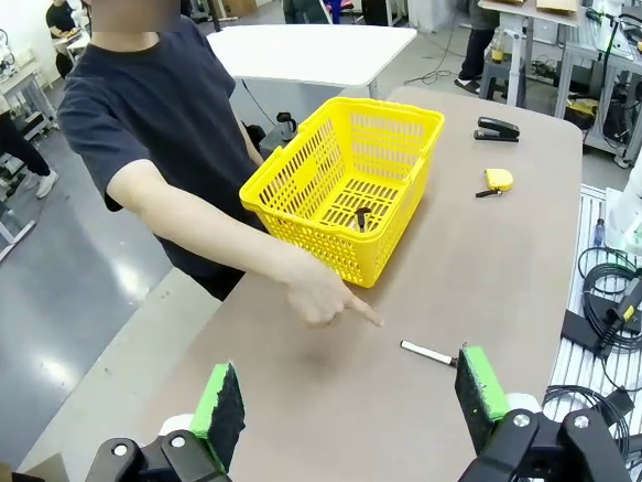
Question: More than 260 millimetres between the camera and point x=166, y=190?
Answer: Yes

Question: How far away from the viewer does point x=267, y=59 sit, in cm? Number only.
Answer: 153.5

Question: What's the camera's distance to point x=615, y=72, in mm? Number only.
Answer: 1652

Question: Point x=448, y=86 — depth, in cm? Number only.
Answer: 289.3

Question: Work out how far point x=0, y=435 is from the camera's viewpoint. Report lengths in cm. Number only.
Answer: 148.6

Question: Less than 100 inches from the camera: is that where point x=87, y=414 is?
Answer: Yes

